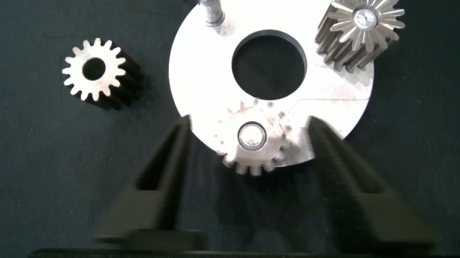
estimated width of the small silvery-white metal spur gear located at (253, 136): 4 cm
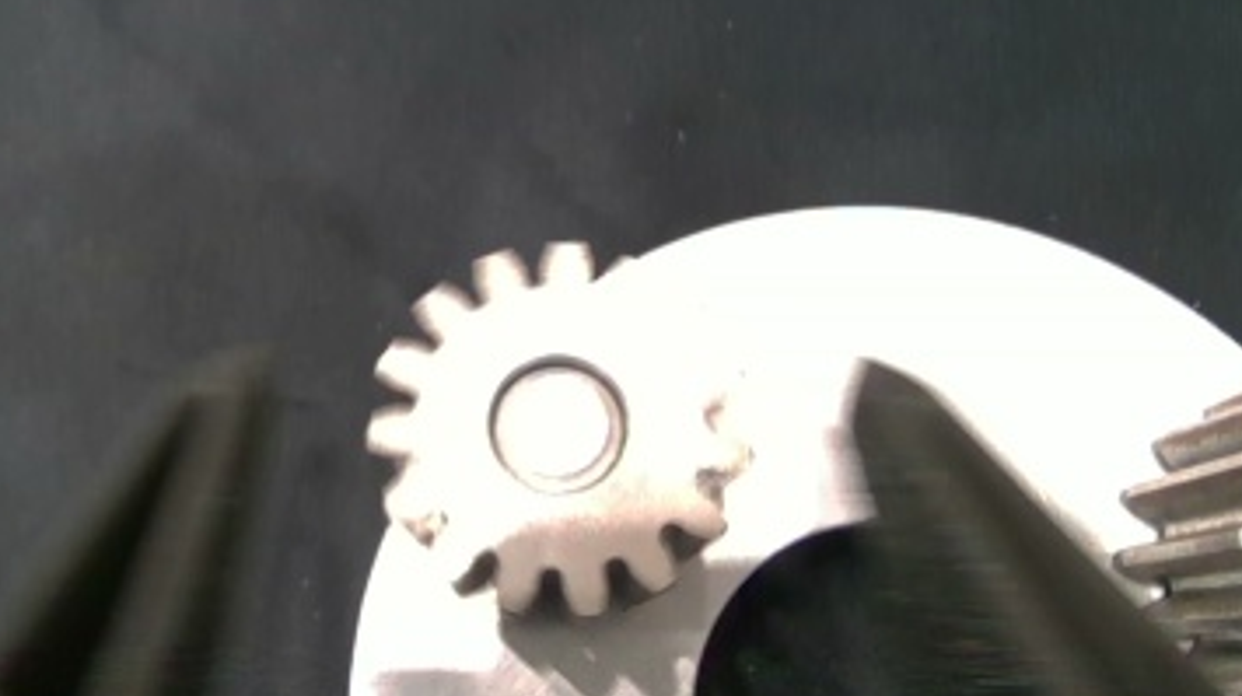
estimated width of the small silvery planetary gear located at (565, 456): 3 cm
